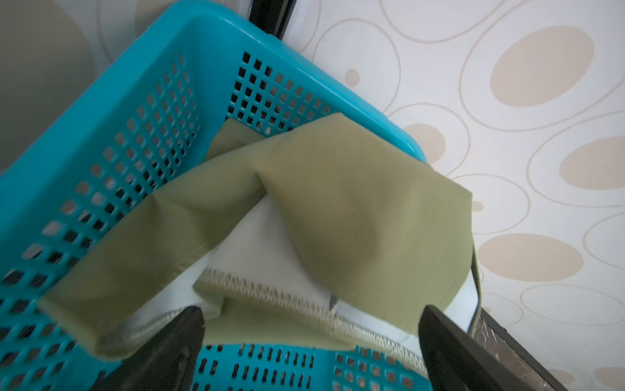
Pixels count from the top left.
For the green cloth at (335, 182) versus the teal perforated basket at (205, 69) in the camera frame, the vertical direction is down.
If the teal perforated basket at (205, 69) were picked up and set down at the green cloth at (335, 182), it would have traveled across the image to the right.
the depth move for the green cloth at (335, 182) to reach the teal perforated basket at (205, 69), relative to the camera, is farther
